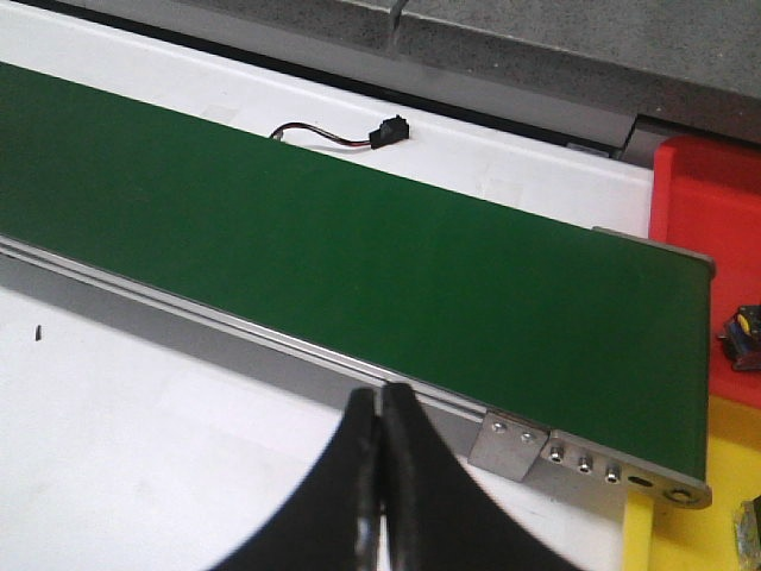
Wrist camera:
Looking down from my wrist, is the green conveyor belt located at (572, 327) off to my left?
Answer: no
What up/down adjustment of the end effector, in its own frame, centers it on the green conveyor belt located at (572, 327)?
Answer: Down by 80 mm.
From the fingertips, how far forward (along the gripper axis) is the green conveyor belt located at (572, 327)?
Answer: Approx. 212 mm.
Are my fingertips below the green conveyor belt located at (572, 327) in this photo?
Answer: Yes.
